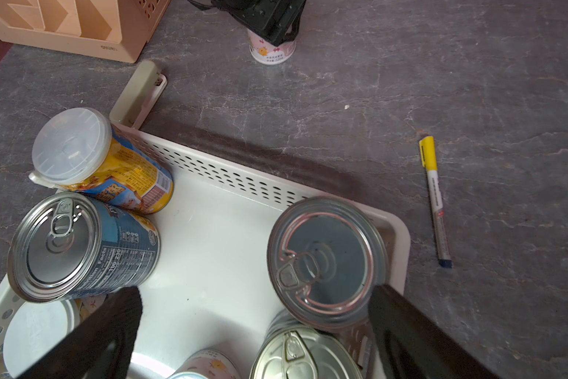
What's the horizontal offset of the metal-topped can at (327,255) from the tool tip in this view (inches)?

Right by 2.2 in.

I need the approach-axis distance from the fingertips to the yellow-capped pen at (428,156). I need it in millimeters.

Around 209 mm.

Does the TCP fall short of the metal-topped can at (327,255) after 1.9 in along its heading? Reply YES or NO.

YES.

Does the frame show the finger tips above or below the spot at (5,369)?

Above.

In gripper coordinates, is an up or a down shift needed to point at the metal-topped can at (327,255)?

Down.

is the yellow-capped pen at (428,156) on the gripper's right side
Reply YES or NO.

YES.

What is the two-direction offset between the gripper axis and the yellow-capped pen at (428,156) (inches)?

Right by 8.3 in / down by 1.6 in.

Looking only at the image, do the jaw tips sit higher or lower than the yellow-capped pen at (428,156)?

Lower.

